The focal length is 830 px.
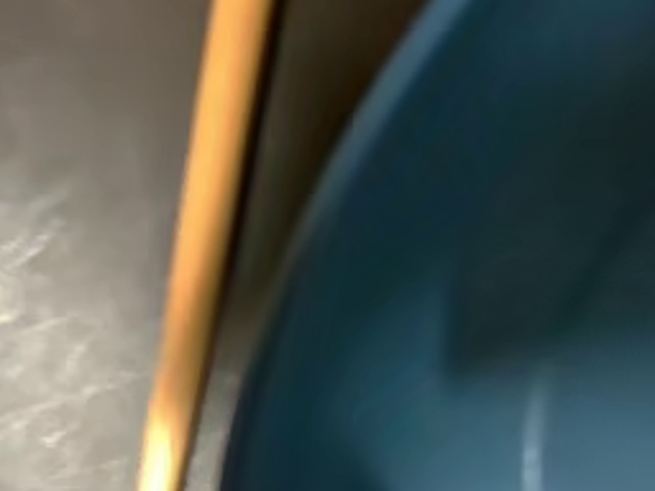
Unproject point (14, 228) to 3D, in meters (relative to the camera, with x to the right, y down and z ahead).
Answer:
(-0.046, -0.003, 0.118)

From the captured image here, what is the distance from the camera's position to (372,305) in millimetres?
111

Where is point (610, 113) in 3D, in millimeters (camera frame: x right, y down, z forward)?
(35, -16, 116)

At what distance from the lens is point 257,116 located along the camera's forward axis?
0.381 ft

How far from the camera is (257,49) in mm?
113

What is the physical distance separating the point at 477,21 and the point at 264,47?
0.088ft

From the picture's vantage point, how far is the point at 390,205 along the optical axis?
11.0 cm

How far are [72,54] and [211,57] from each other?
0.02 meters

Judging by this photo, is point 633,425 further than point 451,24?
Yes

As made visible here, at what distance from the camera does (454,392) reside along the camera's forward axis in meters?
0.12

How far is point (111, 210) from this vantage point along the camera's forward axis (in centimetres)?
11.8

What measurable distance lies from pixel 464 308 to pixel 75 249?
0.184ft

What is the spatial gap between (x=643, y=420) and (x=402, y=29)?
0.07 meters

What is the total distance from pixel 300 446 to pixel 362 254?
0.03 metres

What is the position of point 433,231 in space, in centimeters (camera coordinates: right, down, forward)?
(1.3, -0.2, 11.4)

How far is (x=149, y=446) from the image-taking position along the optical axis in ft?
0.41

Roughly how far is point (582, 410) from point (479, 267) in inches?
1.10

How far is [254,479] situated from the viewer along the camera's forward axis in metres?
0.10

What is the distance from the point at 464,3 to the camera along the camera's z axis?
107 mm
